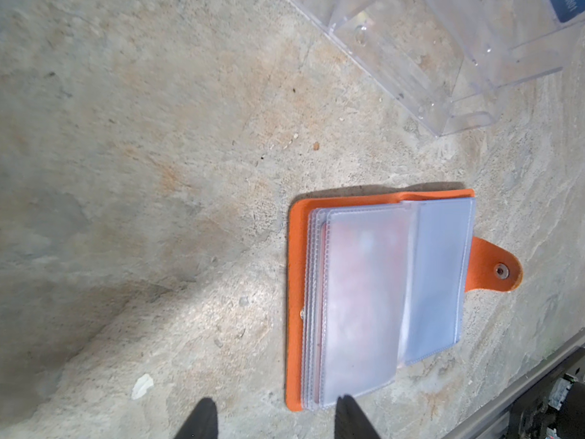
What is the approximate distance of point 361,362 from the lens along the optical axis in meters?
0.167

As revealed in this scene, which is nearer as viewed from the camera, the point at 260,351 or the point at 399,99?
the point at 260,351

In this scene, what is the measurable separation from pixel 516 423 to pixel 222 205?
38.2cm

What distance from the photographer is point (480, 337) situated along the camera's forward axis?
0.920 feet

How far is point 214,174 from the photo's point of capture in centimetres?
12.3

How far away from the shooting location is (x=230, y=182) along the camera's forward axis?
0.127 metres

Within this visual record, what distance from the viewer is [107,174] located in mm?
102

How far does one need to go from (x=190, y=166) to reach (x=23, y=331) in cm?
7.2

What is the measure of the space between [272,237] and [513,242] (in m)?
0.248

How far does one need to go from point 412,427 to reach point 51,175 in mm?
266

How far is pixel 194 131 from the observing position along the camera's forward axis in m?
0.116

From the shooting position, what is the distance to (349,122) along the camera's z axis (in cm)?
15.9

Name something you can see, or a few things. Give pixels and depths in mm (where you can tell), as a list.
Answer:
- aluminium rail (504, 420): 334 mm
- acrylic racks (428, 47)
- orange card holder (374, 302): 167 mm

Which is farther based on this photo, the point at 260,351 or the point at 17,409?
the point at 260,351

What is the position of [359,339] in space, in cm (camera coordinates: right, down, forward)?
(3.3, 5.7, 16.4)

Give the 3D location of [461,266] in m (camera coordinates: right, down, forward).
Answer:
(0.112, 0.030, 0.221)

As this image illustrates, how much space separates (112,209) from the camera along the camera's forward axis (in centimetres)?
10.4

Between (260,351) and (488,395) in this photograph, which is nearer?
(260,351)
